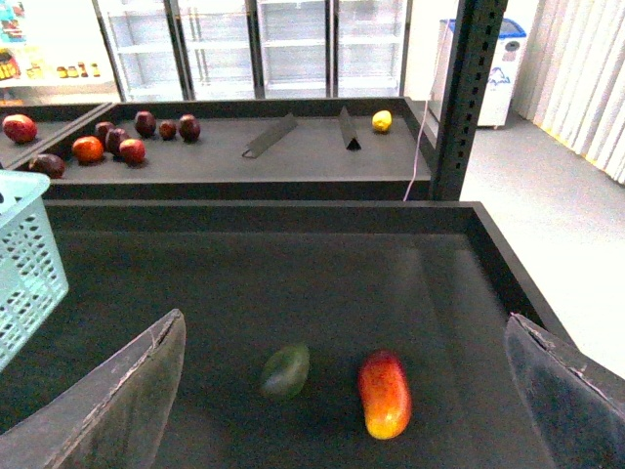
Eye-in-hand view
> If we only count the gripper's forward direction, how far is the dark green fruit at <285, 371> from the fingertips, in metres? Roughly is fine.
Looking down the gripper's axis, the fingertips are behind the dark green fruit at <285, 371> by 0.28 metres.
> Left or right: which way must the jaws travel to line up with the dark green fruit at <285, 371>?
To grasp the dark green fruit at <285, 371>, the jaws have to slide left.
